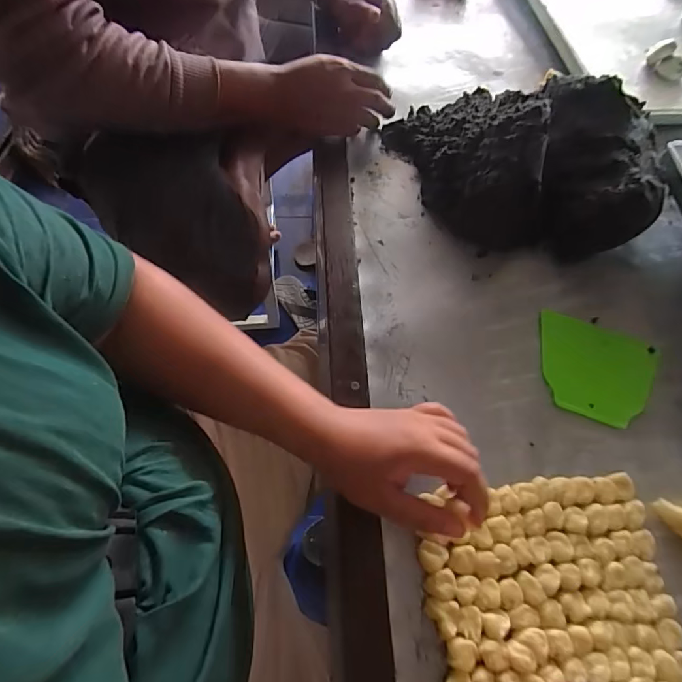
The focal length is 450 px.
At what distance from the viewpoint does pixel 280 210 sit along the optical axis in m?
1.348

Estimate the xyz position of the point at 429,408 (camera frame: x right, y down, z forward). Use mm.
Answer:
(76, 58, 391)

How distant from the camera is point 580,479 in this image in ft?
1.370

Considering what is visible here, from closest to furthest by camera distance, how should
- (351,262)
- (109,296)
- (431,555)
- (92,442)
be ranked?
(92,442), (109,296), (431,555), (351,262)

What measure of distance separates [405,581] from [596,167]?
0.459 meters

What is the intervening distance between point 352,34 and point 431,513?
0.656 m

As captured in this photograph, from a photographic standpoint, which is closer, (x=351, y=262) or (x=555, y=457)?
(x=555, y=457)

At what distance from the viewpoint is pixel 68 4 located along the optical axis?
0.393 meters

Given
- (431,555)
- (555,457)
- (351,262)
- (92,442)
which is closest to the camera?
(92,442)

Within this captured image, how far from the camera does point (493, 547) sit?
0.385 m

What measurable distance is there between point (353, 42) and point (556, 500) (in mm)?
656

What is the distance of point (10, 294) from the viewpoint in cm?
21.4

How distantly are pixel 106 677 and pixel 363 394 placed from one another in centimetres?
28.0

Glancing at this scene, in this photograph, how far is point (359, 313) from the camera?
0.478m

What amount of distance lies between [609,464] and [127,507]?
418 mm

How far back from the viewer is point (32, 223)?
0.258 m

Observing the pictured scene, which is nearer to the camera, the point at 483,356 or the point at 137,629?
the point at 137,629

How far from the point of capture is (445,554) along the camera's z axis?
37.8cm

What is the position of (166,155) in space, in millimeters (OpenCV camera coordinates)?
(-245, -262, 622)

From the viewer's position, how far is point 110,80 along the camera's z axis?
0.442m

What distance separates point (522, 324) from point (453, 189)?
6.87 inches

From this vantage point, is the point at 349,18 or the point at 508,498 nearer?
the point at 508,498

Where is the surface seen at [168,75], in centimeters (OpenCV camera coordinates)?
(-18.3, -28.2, 46.6)
